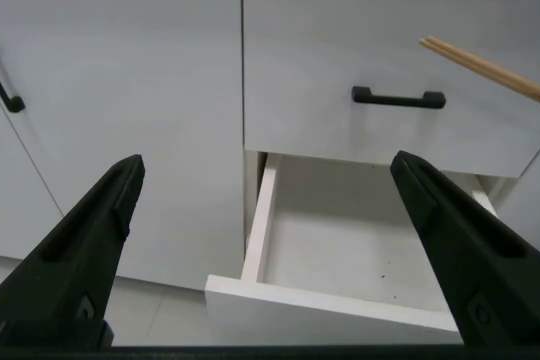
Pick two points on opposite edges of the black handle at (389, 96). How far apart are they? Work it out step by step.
Actual size ≈ 10.2 cm
Opposite edges: (351, 94), (445, 100)
Apparent size = √((445 - 351)² + (100 - 94)²) = 94 px
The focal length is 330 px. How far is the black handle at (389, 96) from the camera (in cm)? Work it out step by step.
Distance from the camera = focal length × actual size / apparent size = 330 × 10.2 / 94 = 35.8 cm
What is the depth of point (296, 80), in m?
0.390
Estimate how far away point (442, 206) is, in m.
0.100
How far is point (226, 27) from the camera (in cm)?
36.2
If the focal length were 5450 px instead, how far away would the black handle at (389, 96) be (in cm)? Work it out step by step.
Distance from the camera = focal length × actual size / apparent size = 5450 × 10.2 / 94 = 591.4 cm
